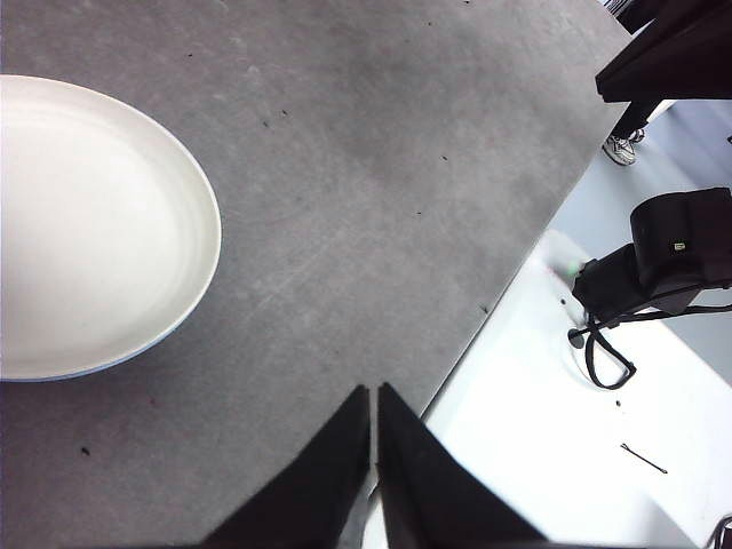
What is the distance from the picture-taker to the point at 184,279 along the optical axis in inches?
12.61

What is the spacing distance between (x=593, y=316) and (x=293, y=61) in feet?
1.233

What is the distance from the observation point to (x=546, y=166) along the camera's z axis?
59.5 centimetres

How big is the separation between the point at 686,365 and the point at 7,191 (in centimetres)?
62.3

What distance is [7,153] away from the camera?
307 mm

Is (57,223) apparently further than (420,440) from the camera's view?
Yes

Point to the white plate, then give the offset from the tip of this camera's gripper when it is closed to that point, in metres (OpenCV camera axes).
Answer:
(86,229), offset (-0.181, -0.058, 0.203)

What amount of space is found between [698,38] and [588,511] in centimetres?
36.1

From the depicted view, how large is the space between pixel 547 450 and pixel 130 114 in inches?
15.76

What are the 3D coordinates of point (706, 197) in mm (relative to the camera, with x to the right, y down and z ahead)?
(251, -59, 394)

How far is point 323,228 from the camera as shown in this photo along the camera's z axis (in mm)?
425

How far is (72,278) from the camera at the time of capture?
1.016 ft

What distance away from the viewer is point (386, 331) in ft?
1.359

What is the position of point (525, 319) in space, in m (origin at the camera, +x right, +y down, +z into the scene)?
(0.141, 0.041, 0.484)

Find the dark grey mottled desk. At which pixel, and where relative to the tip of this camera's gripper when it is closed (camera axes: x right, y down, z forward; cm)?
[378,172], offset (0.2, -12.4, 35.3)

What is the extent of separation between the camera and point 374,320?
0.414 metres

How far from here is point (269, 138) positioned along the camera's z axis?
433 mm

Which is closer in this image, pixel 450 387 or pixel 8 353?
pixel 8 353
